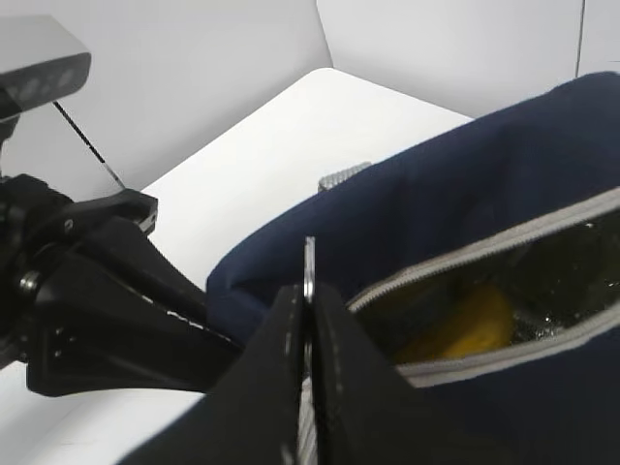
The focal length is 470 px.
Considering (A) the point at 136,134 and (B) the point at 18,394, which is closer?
(B) the point at 18,394

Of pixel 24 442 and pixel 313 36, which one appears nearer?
pixel 24 442

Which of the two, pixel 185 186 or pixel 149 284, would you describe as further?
pixel 185 186

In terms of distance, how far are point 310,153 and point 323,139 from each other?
2.8cm

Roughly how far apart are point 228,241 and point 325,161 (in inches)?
6.31

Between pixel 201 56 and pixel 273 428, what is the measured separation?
684 millimetres

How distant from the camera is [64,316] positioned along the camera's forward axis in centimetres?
18.5

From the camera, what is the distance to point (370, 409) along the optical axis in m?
0.068

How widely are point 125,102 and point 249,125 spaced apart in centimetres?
17.6

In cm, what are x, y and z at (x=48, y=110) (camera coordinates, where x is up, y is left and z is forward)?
(13.1, 33.5, 60.9)

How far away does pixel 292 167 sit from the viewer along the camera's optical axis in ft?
2.036

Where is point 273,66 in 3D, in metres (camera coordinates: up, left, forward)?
(0.233, 0.061, 0.748)

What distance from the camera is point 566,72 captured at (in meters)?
0.471

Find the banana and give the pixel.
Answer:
(465, 325)

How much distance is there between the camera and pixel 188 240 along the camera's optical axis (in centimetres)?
59.0

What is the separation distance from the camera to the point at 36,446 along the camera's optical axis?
1.494 feet

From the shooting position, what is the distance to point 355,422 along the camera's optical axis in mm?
64

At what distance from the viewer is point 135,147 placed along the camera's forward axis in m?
0.691
